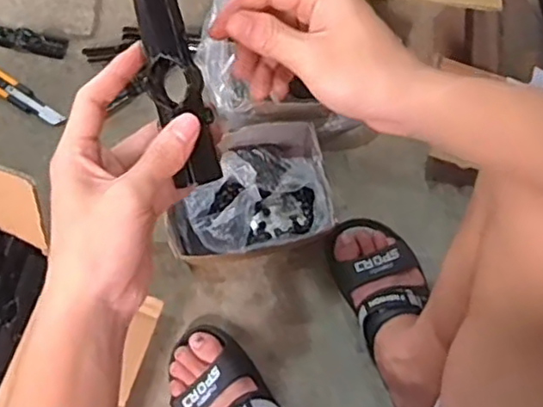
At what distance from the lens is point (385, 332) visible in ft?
2.548

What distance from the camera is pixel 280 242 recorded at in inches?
30.56

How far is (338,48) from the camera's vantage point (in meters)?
0.370

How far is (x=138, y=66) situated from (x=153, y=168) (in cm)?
7.2

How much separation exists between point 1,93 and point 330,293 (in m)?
0.542

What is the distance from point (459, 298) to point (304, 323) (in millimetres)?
318

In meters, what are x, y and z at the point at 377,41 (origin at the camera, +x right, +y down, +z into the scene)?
(0.063, -0.096, 0.372)

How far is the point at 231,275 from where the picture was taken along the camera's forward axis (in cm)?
86.0

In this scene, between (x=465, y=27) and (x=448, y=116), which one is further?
(x=465, y=27)

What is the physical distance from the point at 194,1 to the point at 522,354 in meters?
0.672

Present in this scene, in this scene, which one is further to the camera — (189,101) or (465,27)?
(465,27)

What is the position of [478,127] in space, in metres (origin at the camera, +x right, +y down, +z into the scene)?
(0.125, -0.046, 0.384)

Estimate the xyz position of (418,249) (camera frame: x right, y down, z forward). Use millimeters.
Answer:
(194, 59, 857)

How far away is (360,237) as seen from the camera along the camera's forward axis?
0.838 m

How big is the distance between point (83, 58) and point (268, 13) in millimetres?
589

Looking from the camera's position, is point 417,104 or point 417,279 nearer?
point 417,104

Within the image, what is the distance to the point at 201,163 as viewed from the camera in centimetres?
39.2

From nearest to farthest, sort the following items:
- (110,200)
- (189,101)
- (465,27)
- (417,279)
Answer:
(110,200) < (189,101) < (417,279) < (465,27)

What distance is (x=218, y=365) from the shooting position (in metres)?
0.788

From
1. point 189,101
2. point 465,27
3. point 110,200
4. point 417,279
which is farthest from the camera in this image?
point 465,27

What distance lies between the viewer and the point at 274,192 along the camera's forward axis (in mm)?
855

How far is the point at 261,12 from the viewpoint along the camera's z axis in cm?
38.6

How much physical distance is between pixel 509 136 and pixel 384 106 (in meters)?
0.077
